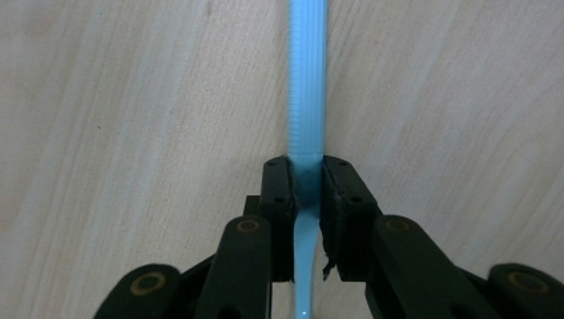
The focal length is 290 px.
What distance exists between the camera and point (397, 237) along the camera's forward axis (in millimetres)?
63

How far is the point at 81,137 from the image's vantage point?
11.0 cm

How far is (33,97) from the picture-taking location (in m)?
0.107

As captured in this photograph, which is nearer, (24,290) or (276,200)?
(276,200)

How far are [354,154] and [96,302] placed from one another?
12.7 centimetres

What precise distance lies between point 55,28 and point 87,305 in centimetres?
11.2

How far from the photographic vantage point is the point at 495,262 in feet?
0.380

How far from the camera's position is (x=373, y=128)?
0.348 feet

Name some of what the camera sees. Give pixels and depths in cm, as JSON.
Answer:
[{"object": "toothbrush handle", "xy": [306, 120], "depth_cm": 8.7}]

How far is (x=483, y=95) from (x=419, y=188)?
0.131 ft

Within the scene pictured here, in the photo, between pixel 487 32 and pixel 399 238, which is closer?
pixel 399 238

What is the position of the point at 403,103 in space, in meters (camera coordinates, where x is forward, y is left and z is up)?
(0.104, -0.044, 0.021)

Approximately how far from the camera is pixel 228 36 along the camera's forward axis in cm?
10.1

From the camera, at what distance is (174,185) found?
0.113 m

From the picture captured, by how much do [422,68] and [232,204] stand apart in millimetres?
86

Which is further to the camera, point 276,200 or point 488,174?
point 488,174

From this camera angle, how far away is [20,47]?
10.3 cm

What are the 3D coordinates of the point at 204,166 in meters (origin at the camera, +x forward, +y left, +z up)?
(0.111, 0.030, -0.003)
